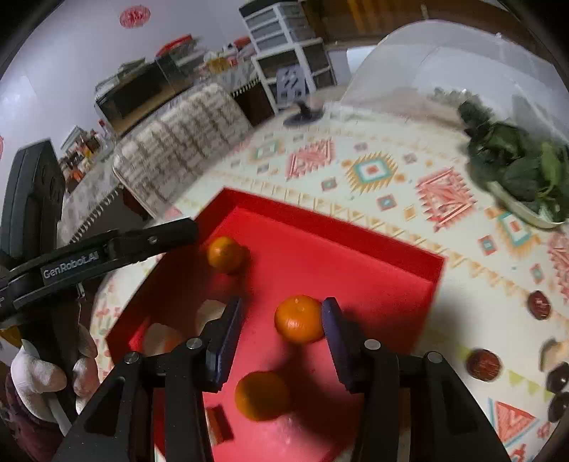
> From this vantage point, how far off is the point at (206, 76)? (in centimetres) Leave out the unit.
99.9
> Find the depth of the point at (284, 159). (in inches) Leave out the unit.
11.9
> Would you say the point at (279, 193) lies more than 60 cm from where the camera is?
no
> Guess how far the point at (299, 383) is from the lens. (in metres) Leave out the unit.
0.129
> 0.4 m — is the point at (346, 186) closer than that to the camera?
yes
